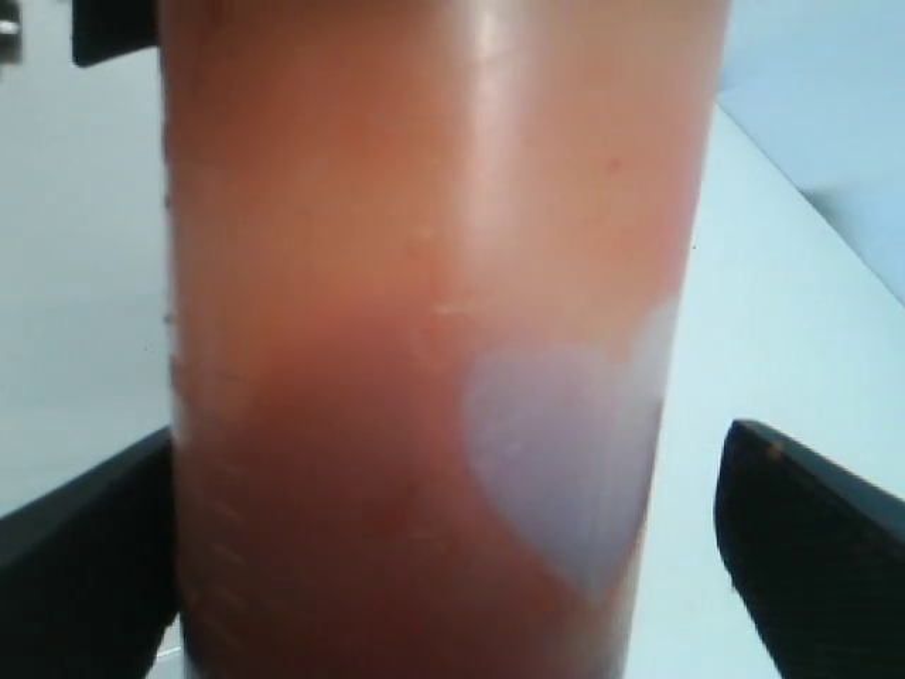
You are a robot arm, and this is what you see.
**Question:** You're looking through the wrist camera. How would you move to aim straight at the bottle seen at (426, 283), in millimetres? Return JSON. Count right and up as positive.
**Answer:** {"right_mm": -4, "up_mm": 52}

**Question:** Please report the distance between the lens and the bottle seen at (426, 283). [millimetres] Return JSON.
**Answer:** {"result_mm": 70}

